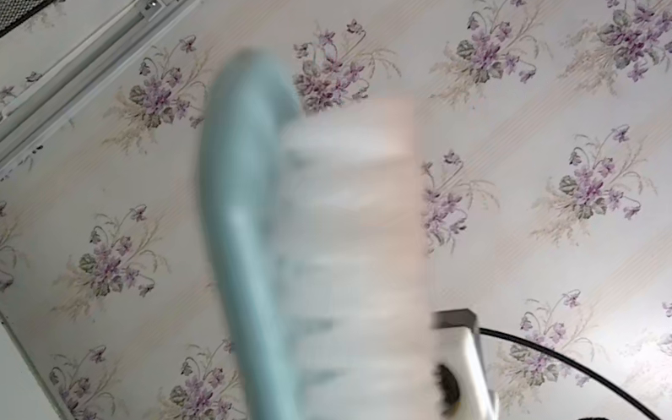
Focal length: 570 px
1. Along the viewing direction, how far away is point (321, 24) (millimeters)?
787
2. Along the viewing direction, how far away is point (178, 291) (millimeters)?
772
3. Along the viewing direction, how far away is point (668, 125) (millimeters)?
744
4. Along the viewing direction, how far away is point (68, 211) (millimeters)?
796
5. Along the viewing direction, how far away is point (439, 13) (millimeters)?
776
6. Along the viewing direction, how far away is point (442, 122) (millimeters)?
766
